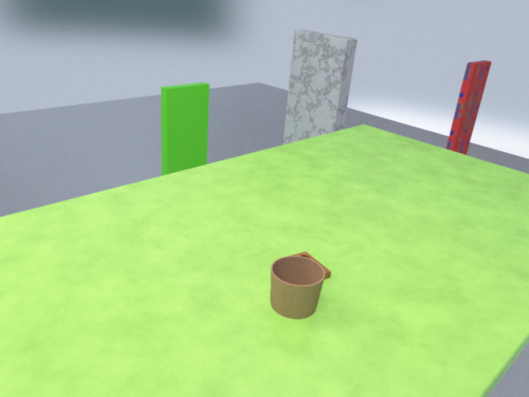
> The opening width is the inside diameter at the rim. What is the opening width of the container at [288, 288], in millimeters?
73
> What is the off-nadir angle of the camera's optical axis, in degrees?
65
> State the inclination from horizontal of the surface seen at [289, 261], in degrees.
85
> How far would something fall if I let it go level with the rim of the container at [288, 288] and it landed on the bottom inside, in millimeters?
57
